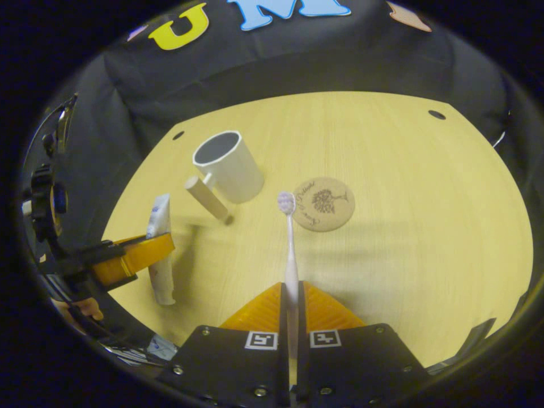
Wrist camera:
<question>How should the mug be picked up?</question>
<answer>Keep it upright and grip gently</answer>
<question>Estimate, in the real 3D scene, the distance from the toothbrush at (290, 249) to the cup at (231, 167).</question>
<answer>They're about 5.8 inches apart.</answer>
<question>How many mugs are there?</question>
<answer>Just one</answer>
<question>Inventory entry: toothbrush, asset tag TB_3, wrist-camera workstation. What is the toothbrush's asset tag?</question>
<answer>TB_3</answer>
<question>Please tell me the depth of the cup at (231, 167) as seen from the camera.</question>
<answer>About 9.4 inches.</answer>
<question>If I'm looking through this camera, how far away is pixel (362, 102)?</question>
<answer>Somewhere near 16.4 inches.</answer>
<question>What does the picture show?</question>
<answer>A gripper holds a toothbrush above a pale wooden table with a white mug, a round coaster and a tube on it, and colourful letters on dark fabric behind.</answer>
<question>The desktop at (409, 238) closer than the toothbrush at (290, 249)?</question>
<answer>No</answer>
